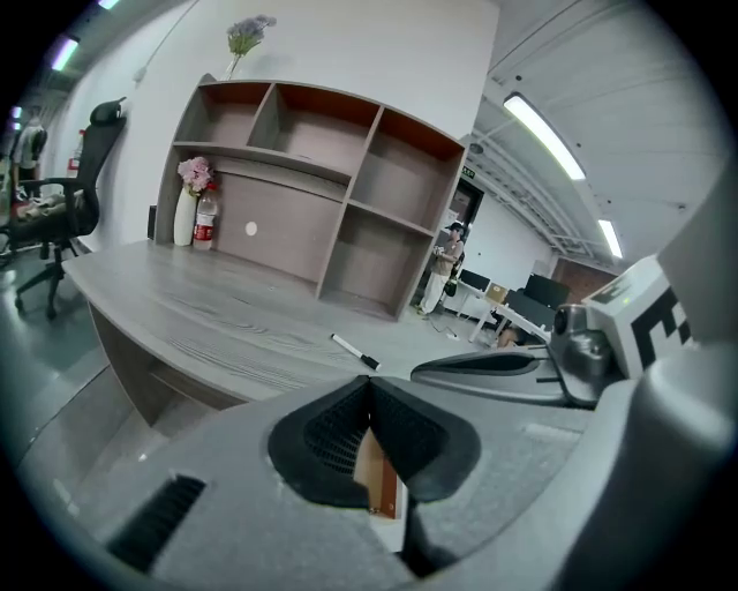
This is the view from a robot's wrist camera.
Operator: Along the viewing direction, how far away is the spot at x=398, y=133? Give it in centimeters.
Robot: About 41.3 centimeters.
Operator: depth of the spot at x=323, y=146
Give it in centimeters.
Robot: Depth: 44.3 centimeters.
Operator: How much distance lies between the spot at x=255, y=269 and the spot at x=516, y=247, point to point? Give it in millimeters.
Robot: Estimated: 4821 millimeters.
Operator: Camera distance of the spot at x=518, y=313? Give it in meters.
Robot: Approximately 1.819 meters.
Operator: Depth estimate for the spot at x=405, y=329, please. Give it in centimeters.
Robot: 49.0 centimeters or so.
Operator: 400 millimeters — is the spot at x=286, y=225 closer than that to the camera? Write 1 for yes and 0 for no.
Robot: 0
